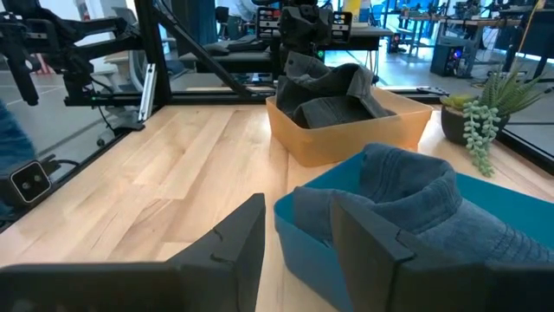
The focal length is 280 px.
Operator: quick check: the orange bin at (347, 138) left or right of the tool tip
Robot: Right, that's it.
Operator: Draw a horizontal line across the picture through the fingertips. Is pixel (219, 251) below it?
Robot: Yes.
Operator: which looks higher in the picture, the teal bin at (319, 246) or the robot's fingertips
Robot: In the picture, the robot's fingertips appear higher than the teal bin at (319, 246).
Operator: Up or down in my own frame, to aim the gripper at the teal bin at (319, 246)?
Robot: In the end effector's frame, the vertical direction toward the teal bin at (319, 246) is down.
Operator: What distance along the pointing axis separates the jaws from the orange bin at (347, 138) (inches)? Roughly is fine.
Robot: I'd say 13 inches.
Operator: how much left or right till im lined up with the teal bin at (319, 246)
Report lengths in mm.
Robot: Best guess: 22 millimeters to the right.
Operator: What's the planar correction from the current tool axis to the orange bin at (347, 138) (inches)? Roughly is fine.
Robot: Move the gripper 4 inches to the right and 3 inches down.
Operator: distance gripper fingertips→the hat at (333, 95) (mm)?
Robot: Around 379 millimeters to the hat at (333, 95).
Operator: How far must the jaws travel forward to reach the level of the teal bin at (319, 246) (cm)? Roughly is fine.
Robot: Looks like 8 centimeters.
